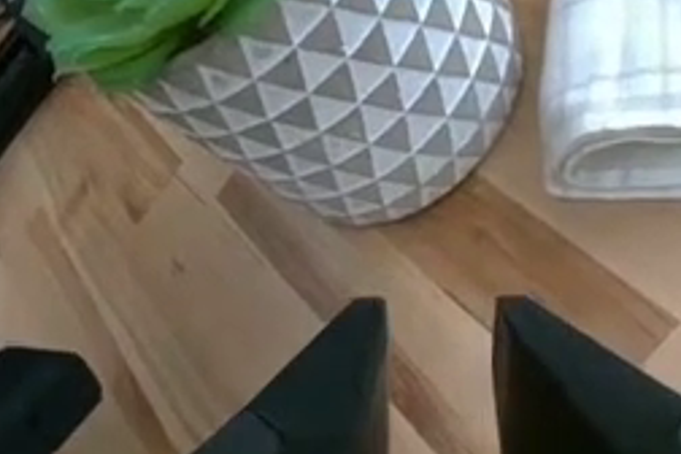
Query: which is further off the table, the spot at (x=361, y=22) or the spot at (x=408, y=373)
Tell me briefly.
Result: Of the spot at (x=361, y=22) and the spot at (x=408, y=373), the spot at (x=361, y=22) is higher.
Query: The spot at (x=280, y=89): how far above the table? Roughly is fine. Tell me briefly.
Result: The spot at (x=280, y=89) is 10 centimetres above the table.
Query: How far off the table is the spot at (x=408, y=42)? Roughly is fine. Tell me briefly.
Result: Relative to the table, the height of the spot at (x=408, y=42) is 7 centimetres.
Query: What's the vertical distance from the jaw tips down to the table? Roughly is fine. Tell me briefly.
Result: The tool tip's height over the table is 18 centimetres.
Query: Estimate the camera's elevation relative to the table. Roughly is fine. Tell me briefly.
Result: The camera is 27 centimetres above the table.
